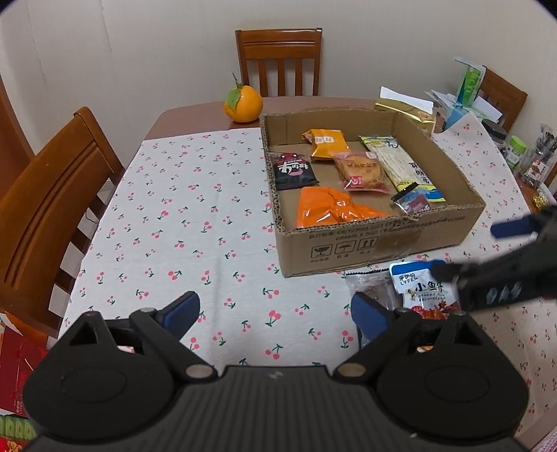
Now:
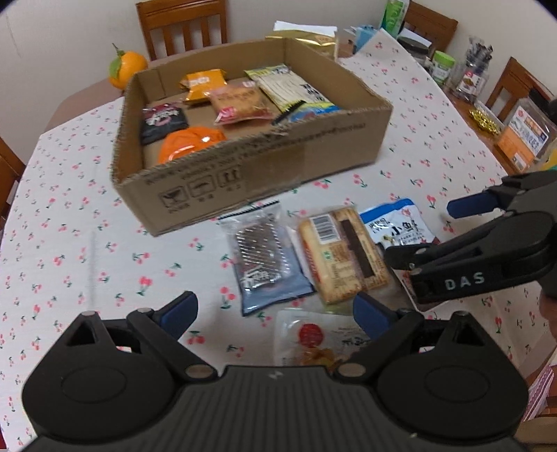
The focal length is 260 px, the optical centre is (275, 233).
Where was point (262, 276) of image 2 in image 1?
hidden
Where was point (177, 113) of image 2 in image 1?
[307, 167]
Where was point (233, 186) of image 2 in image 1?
[365, 251]
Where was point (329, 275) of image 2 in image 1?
hidden
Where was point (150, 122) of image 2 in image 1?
[283, 169]
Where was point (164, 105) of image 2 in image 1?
[293, 155]
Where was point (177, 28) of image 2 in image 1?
[272, 63]
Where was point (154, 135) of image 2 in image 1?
[287, 183]
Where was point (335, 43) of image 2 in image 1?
[433, 122]
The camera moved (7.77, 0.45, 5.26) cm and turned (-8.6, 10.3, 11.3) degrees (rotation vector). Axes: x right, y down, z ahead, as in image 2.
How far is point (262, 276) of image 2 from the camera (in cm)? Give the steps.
Same point in image 1: hidden, so can't triangulate
Depth ≈ 18.9 cm
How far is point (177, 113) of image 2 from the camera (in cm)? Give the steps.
Same point in image 1: (307, 167)
Lens distortion: too large to triangulate
Depth ≈ 27.0 cm
